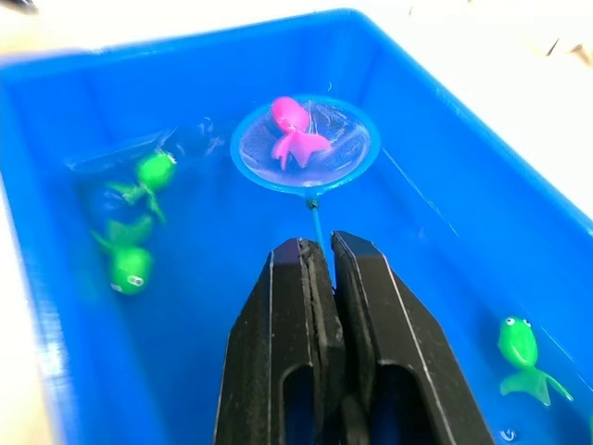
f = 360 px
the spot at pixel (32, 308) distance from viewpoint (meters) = 0.103
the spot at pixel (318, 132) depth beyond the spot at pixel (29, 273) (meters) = 0.074
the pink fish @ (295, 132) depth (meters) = 0.177
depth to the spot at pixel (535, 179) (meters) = 0.161
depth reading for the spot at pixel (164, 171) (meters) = 0.200
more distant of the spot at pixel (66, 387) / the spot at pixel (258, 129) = spot at pixel (258, 129)
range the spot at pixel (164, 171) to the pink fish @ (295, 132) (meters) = 0.078
